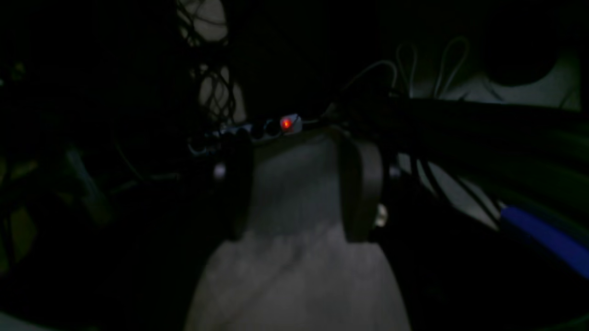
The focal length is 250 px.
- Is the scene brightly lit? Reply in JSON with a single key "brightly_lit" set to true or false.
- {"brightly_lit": false}
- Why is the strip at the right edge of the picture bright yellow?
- The strip at the right edge is actually blue, not yellow.
- What's the length of the vector from pixel column 386, row 64 to the lit red switch located at column 286, row 123? In mm, please.
- 328 millimetres
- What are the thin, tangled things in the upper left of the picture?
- They look like a tangle of dark cables or cords.
- How far is the lit red switch located at column 286, row 123 from where the picture was taken? In mm, please.
- 662 millimetres
